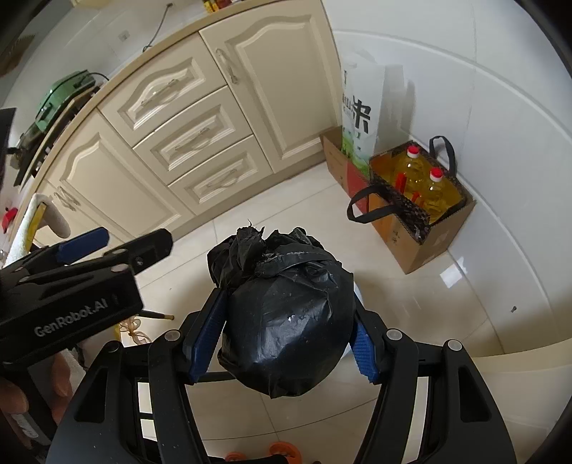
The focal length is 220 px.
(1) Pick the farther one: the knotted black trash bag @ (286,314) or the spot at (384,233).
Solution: It's the spot at (384,233).
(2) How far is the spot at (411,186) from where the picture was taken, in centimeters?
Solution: It's 54.2cm away.
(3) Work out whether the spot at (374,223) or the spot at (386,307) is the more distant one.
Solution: The spot at (374,223) is the farther one.
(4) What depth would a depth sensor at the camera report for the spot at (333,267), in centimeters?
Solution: It's 9.2cm away.
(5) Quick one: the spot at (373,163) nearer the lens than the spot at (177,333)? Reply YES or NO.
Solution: NO
